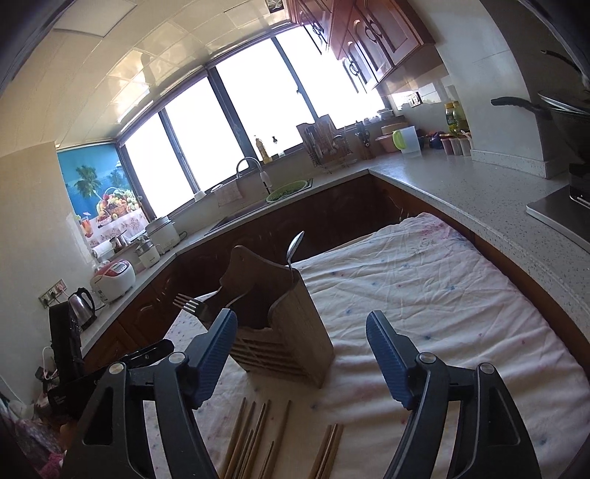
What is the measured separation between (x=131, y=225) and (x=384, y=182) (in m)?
2.26

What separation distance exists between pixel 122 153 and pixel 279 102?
183.8 centimetres

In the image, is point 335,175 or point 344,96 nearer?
point 335,175

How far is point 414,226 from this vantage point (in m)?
0.49

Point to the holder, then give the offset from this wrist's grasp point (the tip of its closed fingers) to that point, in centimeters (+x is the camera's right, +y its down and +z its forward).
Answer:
(301,331), offset (0.0, 4.8, 10.6)

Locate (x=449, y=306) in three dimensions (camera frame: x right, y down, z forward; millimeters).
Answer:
(211, 75, 264)

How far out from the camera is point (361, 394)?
219mm

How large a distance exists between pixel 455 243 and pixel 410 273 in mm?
126

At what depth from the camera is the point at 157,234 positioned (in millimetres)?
1661

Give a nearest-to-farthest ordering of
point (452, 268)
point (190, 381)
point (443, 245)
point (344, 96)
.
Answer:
point (190, 381)
point (452, 268)
point (443, 245)
point (344, 96)

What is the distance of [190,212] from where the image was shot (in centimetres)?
194.9

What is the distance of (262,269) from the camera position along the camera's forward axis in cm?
26.6

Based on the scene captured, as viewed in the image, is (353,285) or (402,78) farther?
(402,78)

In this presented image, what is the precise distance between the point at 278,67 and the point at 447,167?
5.720 ft

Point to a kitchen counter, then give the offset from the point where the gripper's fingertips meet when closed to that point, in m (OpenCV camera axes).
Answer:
(460, 192), offset (0.382, -0.182, 0.300)

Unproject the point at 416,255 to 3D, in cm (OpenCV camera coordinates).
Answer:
(22.6, 0.4, 40.2)

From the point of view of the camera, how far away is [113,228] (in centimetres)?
157.6

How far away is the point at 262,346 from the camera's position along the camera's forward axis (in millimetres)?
241

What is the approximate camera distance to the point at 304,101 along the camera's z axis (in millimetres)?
1633
